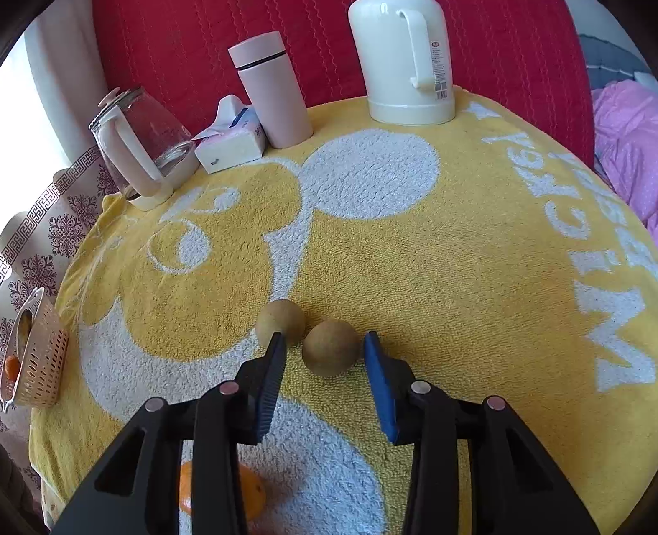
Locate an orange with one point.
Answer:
(251,495)

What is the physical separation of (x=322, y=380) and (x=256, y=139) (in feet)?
0.948

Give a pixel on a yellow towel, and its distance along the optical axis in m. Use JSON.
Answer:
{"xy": [452, 268], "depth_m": 0.141}

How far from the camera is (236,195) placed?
239 millimetres

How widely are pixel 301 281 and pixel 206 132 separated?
11.19 inches

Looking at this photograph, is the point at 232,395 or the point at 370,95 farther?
the point at 370,95

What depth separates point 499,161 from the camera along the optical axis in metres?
0.193

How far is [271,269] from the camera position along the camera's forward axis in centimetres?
17.6

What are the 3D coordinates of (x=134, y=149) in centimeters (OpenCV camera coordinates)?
(-24.6, -15.3, 23.2)

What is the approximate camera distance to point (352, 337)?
4.49 inches

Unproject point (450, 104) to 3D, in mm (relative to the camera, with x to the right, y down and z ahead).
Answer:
(159, -213, 258)

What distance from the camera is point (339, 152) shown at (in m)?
0.247

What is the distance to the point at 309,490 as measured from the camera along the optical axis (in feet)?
0.280

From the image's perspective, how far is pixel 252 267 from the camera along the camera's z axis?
0.181m

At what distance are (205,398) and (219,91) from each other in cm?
79.9

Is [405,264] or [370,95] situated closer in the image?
[405,264]

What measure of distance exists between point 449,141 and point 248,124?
0.242 metres

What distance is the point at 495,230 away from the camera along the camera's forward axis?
0.486 feet
